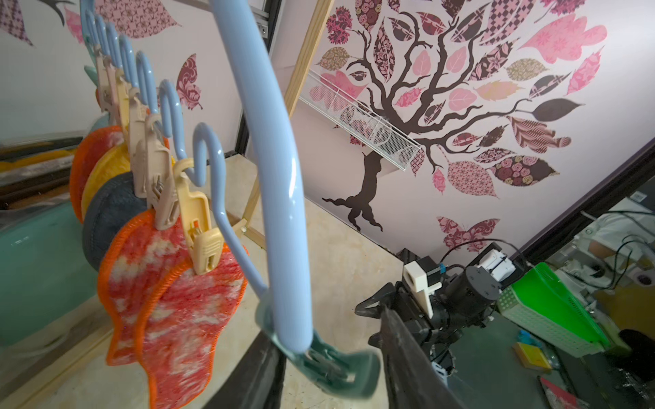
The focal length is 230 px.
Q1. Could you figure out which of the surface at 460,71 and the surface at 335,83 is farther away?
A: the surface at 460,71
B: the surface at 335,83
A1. B: the surface at 335,83

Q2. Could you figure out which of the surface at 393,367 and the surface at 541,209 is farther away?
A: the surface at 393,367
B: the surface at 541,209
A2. B: the surface at 541,209

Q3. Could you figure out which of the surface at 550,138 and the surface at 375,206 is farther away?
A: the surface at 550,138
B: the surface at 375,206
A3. B: the surface at 375,206

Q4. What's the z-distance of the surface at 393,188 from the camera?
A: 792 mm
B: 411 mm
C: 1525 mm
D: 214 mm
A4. A: 792 mm

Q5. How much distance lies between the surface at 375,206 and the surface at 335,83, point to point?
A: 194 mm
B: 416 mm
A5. B: 416 mm

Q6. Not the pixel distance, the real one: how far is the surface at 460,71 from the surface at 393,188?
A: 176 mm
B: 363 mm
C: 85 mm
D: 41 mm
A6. B: 363 mm

